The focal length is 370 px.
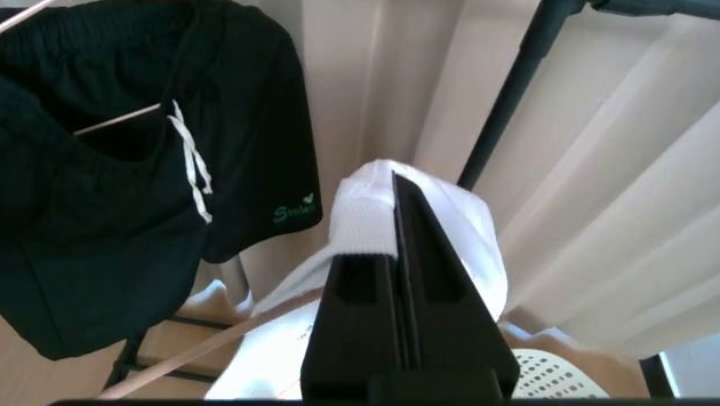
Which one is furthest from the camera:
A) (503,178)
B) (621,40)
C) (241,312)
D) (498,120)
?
(241,312)

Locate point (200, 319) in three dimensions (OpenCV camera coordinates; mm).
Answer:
(-542, 396, 1259)

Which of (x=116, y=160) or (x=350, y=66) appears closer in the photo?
(x=116, y=160)

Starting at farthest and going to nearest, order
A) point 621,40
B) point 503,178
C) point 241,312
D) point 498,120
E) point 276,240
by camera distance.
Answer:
point 241,312, point 276,240, point 503,178, point 621,40, point 498,120

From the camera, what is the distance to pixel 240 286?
117.8 cm

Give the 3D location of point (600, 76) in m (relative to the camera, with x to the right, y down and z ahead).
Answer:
(0.339, -0.179, 0.524)

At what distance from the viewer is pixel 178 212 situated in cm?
49.9

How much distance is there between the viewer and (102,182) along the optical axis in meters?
0.392

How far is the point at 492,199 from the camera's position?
787mm

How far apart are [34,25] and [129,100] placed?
97mm

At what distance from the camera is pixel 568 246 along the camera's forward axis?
2.910 ft

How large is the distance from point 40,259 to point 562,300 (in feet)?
4.033

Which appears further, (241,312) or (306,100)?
(241,312)

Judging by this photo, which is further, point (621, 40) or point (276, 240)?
point (276, 240)

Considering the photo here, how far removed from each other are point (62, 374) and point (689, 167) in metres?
1.633

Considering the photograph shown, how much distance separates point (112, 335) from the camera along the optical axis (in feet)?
1.885

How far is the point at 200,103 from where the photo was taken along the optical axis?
432mm

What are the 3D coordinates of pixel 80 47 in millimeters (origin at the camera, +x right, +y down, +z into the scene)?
(-277, -154, 363)

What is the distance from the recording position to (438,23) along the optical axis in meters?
0.484

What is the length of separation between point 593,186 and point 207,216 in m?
0.691

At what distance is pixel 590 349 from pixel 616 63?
1261 millimetres

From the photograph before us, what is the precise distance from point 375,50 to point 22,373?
136.5 cm

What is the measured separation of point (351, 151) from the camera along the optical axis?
74.7 cm
